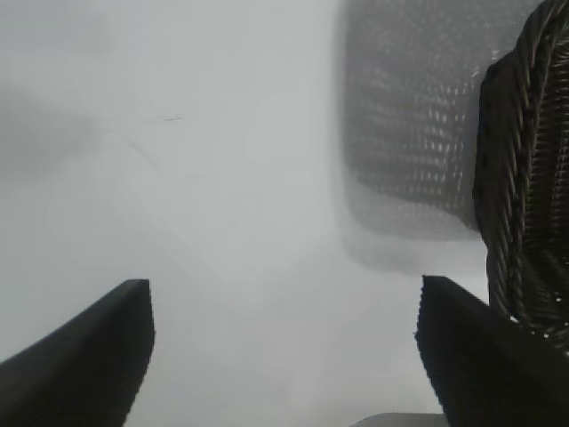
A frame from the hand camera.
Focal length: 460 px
[INFO] point (x=399, y=157) camera range: 34.6 cm
[INFO] depth to point (x=517, y=14): 33.3 cm
[INFO] 3D distance between point (x=293, y=221) and point (x=456, y=391): 24.9 cm
[INFO] larger camera distance point (x=456, y=391) or point (x=293, y=221): point (x=293, y=221)
[INFO] point (x=517, y=14) ↔ point (x=367, y=230) distance: 18.9 cm
[INFO] 3D dist point (x=399, y=157) to point (x=433, y=370): 24.7 cm
[INFO] far object point (x=433, y=370) vs point (x=336, y=282): point (x=336, y=282)
[INFO] depth at point (x=367, y=230): 35.3 cm
